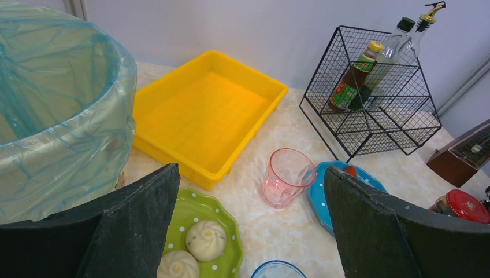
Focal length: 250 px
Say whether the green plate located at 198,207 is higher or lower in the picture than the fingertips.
The green plate located at 198,207 is lower in the picture.
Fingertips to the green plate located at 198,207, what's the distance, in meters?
Something like 0.297 m.
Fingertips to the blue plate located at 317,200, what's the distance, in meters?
Something like 0.382 m.
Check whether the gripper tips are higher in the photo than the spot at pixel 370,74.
No.
